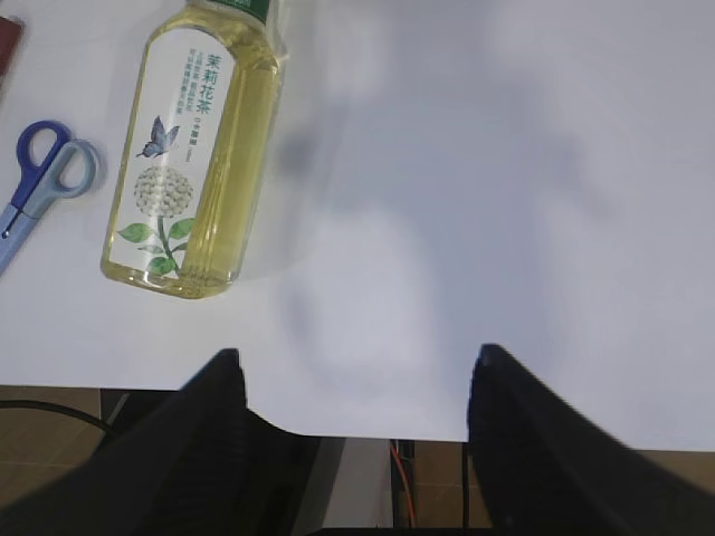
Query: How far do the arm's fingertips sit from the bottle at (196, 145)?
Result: Measured at the fingertips, my distance to the bottle at (196, 145) is 17.7 cm.
